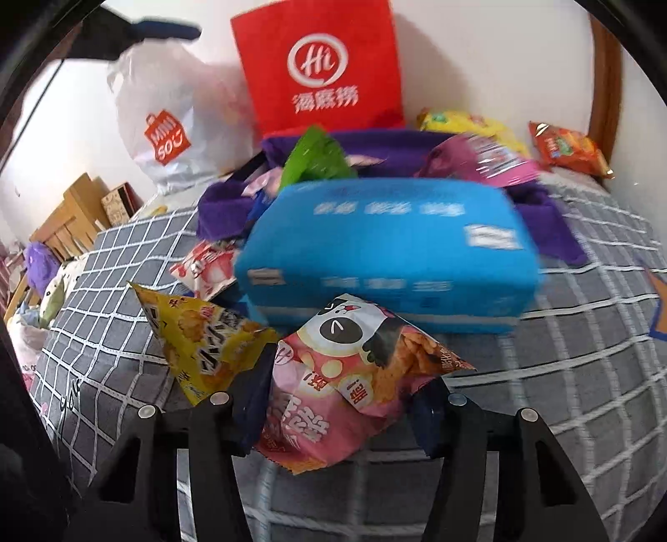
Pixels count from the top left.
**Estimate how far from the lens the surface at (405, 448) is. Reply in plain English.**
Roughly 0.101 m from the viewpoint.

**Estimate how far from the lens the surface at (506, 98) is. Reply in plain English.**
Roughly 0.311 m from the viewpoint.

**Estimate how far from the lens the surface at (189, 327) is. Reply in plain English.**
Roughly 0.119 m from the viewpoint.

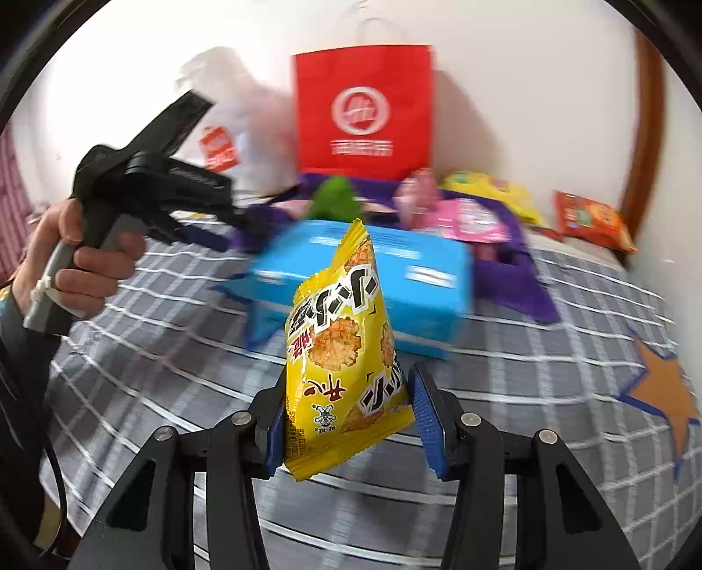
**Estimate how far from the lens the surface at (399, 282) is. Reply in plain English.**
Roughly 0.167 m from the viewpoint.

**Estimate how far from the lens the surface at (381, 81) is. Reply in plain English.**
Roughly 0.307 m from the viewpoint.

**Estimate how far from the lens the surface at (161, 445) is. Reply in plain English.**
Roughly 0.055 m from the viewpoint.

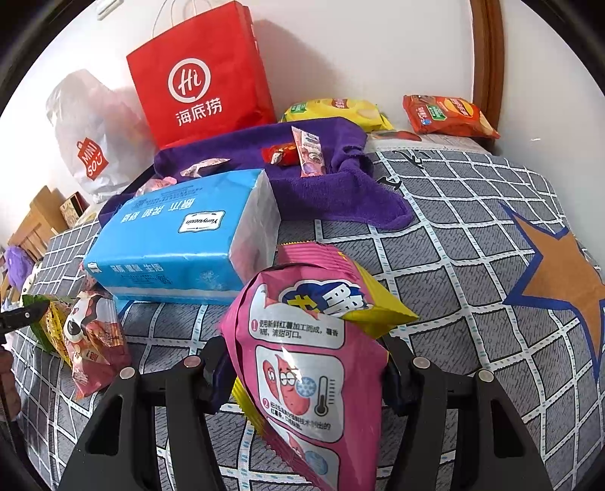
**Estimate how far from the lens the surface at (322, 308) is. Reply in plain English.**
Roughly 0.079 m from the viewpoint.

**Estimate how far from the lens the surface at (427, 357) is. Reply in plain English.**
Roughly 0.103 m from the viewpoint.

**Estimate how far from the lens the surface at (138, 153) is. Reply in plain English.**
Roughly 0.344 m from the viewpoint.

